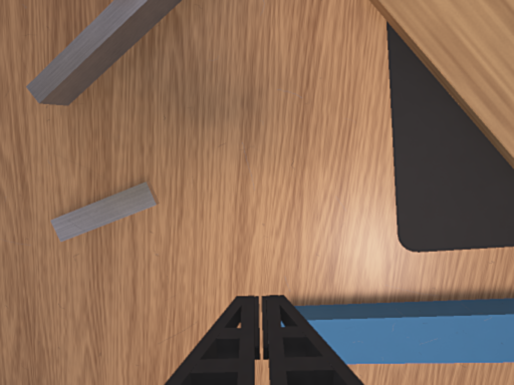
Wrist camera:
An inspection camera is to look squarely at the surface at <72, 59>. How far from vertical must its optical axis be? 0 deg
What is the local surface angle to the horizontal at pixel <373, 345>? 0 deg
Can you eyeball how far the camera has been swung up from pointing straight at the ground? 13 deg
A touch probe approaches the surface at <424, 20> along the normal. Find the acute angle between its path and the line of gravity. 0 deg
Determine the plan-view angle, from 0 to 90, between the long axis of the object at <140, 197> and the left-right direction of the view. 22 deg
